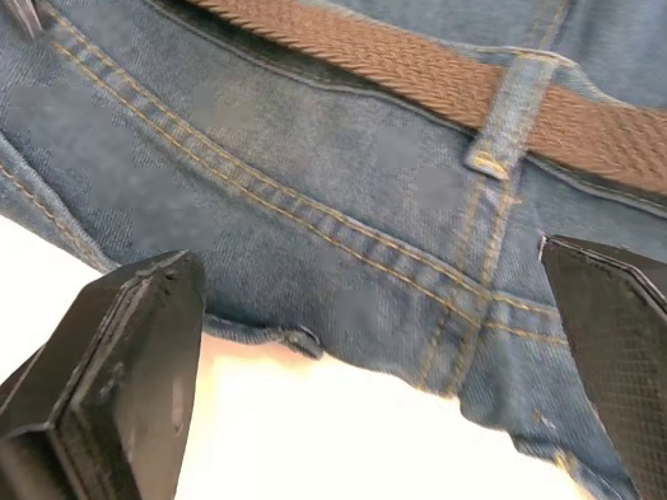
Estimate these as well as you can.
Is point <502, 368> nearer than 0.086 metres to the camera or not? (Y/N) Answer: N
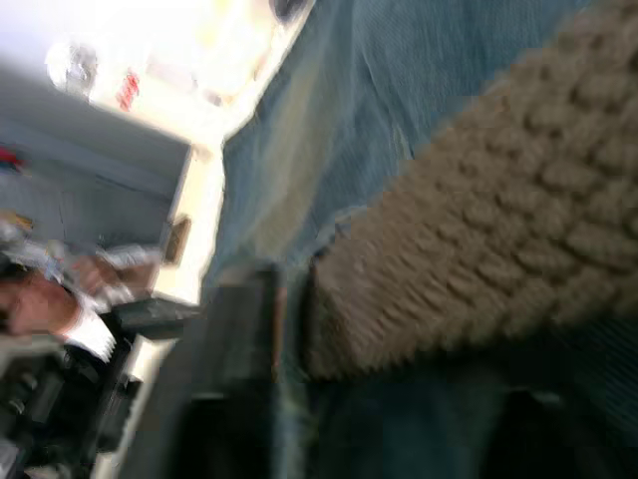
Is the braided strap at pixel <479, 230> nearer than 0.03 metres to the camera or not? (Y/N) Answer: N
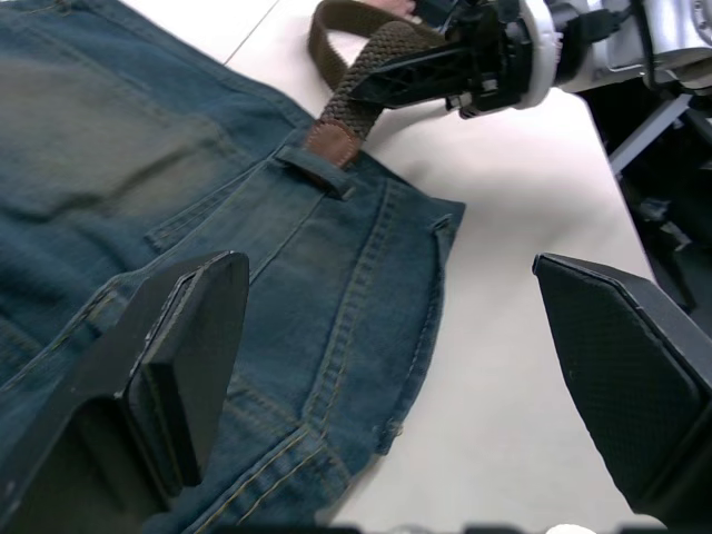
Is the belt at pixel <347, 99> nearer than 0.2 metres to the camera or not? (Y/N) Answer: N
